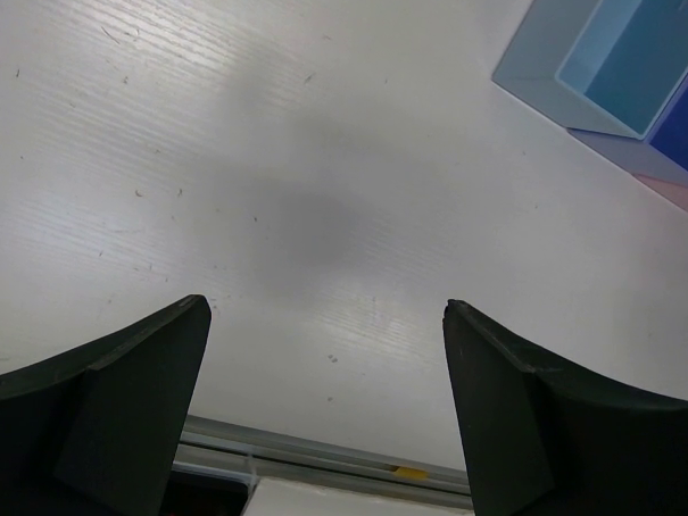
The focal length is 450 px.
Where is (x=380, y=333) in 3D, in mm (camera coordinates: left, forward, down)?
(-29, 361, 61)

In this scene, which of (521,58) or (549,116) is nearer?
(521,58)

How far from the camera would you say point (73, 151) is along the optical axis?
10.53 inches

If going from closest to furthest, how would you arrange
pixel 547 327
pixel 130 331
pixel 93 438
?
1. pixel 93 438
2. pixel 130 331
3. pixel 547 327

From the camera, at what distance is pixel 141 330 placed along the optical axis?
108 millimetres

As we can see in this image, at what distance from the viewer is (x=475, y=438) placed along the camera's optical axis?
4.40 inches

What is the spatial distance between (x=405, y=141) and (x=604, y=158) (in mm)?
162

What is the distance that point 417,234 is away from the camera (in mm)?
334

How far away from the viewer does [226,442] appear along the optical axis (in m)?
0.374

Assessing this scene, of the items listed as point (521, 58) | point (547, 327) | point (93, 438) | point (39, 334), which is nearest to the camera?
point (93, 438)

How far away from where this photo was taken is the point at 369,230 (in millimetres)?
325

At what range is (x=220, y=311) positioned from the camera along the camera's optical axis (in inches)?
12.83

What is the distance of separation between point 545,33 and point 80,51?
0.269 meters

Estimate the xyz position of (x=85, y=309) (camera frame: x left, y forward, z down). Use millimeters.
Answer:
(179, 305, 36)

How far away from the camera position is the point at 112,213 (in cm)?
28.5

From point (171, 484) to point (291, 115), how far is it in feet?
1.018

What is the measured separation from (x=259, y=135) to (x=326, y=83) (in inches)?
2.13

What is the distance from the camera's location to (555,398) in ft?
0.231

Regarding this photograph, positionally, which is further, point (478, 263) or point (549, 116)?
point (478, 263)

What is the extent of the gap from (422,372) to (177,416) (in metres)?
0.291

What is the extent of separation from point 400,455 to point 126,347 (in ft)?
1.229

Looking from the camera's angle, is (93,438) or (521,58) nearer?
(93,438)

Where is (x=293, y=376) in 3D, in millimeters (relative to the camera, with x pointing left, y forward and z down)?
(40, 360, 96)
